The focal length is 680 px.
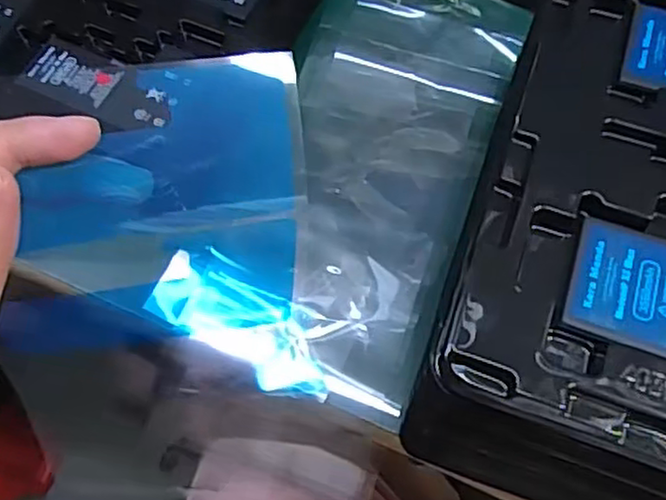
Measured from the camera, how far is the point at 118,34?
1.311ft

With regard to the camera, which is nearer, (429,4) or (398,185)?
(398,185)

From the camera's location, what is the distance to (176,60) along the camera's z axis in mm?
396

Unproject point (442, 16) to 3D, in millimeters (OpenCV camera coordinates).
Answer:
(72, -152, 440)

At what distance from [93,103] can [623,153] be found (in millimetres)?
283

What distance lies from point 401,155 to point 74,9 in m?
0.219

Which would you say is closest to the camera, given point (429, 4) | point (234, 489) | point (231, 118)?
point (231, 118)

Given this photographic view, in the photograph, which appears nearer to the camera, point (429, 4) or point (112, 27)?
point (112, 27)

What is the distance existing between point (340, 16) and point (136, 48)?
0.429 feet

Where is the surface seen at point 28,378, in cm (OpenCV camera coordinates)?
(-22.4, 9.3, 50.5)

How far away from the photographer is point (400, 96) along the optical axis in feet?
1.368

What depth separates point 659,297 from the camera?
21.2cm

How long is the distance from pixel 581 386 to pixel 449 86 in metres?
0.264

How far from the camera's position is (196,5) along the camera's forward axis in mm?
406

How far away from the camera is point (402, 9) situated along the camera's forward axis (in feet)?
1.448

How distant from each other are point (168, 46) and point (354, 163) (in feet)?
0.429

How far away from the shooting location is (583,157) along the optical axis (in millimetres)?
231

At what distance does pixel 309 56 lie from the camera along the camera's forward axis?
0.417 meters

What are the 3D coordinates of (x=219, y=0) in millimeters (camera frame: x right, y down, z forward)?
(-69, -152, 410)

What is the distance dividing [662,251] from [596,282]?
0.079ft

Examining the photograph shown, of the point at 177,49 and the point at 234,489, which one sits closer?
the point at 177,49

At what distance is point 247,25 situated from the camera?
1.328 ft

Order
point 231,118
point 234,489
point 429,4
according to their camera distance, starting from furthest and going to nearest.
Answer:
point 234,489 → point 429,4 → point 231,118
